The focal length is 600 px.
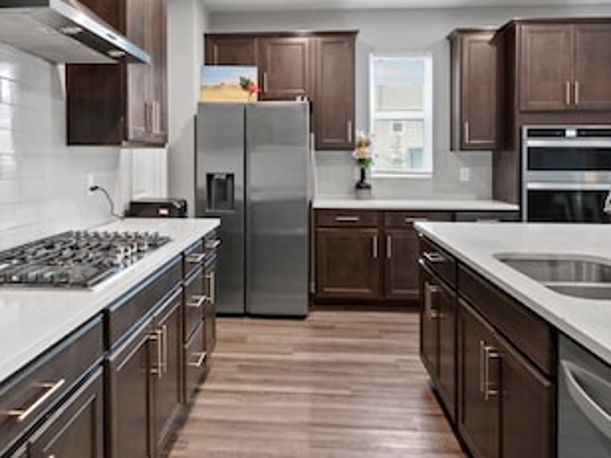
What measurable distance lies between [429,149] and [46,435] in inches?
192

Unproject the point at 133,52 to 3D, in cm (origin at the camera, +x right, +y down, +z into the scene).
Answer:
(-74, -76, 249)

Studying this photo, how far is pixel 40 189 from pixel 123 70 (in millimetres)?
739

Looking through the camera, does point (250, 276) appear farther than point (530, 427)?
Yes

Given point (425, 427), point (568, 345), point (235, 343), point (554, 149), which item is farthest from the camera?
point (554, 149)

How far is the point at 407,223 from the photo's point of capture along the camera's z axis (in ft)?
16.7

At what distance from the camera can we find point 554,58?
16.3ft

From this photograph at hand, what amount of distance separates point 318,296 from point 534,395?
3.45m

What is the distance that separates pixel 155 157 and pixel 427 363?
2.72m

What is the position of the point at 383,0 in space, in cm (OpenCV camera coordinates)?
(69, -206, 533)

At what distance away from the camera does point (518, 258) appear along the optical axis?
98.2 inches

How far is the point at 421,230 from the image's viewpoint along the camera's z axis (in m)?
3.30

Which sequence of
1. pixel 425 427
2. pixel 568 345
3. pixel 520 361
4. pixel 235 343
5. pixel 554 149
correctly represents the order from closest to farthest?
pixel 568 345, pixel 520 361, pixel 425 427, pixel 235 343, pixel 554 149

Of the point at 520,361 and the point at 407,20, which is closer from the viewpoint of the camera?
the point at 520,361

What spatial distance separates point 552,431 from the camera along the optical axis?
1615 mm

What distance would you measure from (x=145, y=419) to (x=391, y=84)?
171 inches

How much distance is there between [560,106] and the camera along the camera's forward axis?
5.02 metres

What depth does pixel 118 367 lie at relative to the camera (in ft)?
5.91

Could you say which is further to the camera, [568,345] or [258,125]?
[258,125]

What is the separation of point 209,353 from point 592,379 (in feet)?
7.59

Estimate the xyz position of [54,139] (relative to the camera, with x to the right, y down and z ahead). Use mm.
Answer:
(-1218, -435, 2801)

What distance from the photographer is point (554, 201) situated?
16.4 ft

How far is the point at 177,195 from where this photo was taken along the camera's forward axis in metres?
5.39
